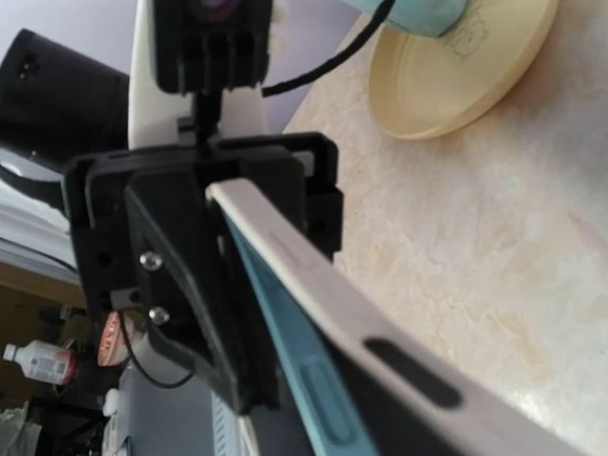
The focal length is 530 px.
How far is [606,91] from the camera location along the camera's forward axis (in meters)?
0.268

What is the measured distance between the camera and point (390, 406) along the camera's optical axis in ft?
0.234

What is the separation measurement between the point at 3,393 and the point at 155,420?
3032mm

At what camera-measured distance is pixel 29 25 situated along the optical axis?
550 millimetres

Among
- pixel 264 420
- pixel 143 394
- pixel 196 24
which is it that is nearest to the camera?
pixel 264 420

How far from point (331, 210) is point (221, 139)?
0.049m

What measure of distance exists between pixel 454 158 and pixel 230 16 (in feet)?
0.849

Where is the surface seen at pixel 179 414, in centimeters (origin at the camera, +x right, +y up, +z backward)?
(-16.0, -23.9, -65.8)

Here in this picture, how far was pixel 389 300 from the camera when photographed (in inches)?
14.96

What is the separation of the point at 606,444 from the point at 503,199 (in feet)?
0.512

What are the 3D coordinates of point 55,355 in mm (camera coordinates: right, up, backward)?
(-477, -245, -958)

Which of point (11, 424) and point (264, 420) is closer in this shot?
point (264, 420)

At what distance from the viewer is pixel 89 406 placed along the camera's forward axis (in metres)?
3.323

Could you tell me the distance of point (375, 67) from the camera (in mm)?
456

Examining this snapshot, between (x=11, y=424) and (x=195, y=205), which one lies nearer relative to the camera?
(x=195, y=205)

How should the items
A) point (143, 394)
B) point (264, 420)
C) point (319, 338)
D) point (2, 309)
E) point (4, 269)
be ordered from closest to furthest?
1. point (319, 338)
2. point (264, 420)
3. point (143, 394)
4. point (4, 269)
5. point (2, 309)

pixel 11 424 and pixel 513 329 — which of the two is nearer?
pixel 513 329

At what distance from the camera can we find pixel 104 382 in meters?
0.992

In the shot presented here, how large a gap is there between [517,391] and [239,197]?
0.201 metres

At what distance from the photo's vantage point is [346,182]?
1.613ft

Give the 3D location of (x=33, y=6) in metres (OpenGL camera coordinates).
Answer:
(-0.303, 0.247, -0.535)

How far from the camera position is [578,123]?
0.918 feet

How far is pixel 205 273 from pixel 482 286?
0.214 metres
